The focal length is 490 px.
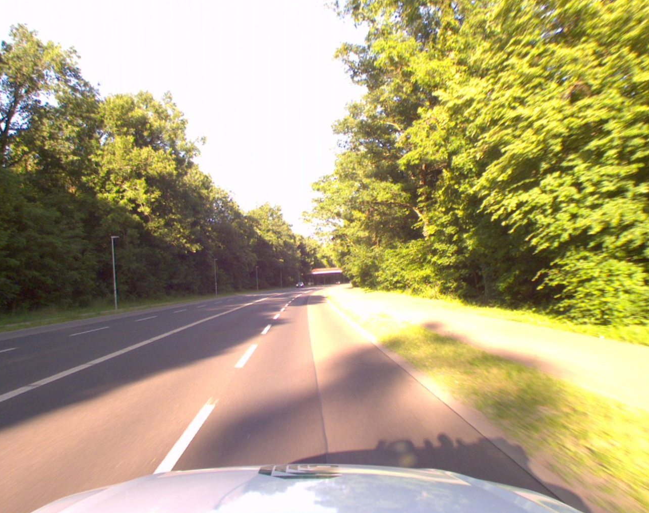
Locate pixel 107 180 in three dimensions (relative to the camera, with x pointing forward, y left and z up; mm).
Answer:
(43660, 19953, 6830)

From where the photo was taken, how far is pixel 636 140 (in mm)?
11732

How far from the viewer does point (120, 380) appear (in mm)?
7731

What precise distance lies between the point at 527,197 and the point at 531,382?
25.5 feet

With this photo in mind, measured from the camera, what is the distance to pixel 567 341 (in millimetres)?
11309

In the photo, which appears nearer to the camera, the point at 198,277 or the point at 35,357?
the point at 35,357

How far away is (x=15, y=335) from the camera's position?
15.1 m

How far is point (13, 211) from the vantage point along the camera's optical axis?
1078 inches

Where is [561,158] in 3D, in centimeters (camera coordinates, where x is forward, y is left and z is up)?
(1600, -732, 299)

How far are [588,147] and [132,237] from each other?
124ft

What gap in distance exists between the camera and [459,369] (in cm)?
825

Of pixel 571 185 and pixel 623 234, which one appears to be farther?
pixel 571 185

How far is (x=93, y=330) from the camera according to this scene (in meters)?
16.4

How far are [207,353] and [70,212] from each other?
109 ft

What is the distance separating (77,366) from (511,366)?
776 centimetres

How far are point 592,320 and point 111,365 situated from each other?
12.0 meters

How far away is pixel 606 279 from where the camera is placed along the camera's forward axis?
1301 cm

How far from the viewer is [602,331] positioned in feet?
39.6

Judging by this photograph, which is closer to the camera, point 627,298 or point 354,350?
point 354,350

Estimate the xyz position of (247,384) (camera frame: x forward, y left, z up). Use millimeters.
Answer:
(7287, 1196, -1930)

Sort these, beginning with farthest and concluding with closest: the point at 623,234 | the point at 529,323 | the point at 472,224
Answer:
the point at 472,224
the point at 529,323
the point at 623,234

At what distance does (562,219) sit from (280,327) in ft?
30.5

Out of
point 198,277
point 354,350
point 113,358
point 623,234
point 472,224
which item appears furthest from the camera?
point 198,277
